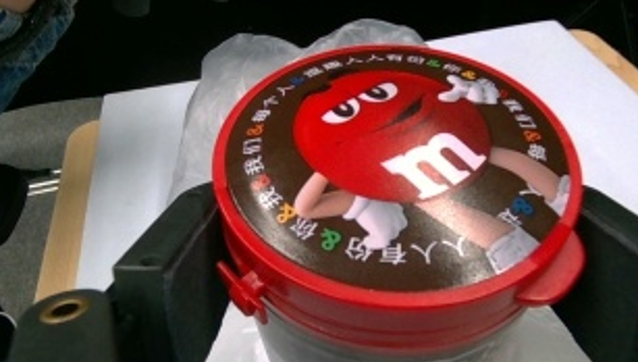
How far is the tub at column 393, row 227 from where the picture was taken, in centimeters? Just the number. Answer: 5.9
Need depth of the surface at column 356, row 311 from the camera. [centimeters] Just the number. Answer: 5.5
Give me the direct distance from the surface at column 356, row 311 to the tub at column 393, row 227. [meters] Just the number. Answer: 0.012
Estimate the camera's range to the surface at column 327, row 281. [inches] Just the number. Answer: 2.2
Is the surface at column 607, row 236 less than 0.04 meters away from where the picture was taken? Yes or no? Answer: no
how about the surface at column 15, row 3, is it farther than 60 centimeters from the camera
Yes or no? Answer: no
